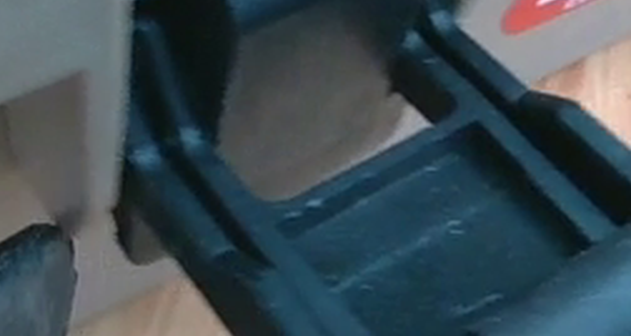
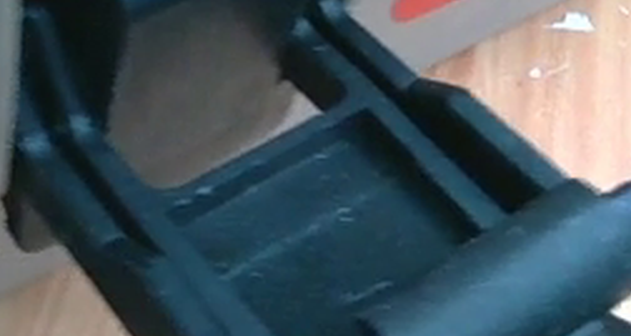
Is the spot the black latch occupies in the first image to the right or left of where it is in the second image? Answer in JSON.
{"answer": "right"}
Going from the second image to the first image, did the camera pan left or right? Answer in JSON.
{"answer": "left"}
